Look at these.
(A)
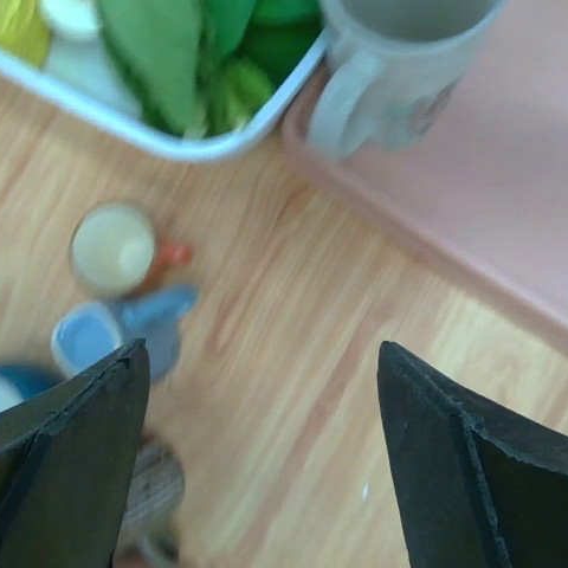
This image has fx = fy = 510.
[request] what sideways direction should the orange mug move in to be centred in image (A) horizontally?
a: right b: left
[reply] a
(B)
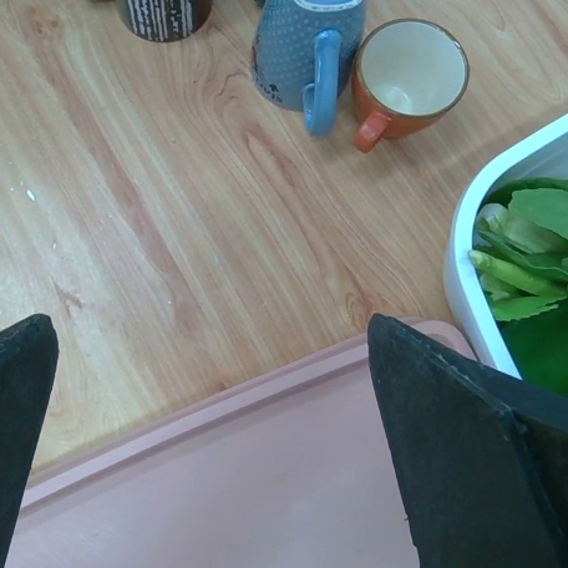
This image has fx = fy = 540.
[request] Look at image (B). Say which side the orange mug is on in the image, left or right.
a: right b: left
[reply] a
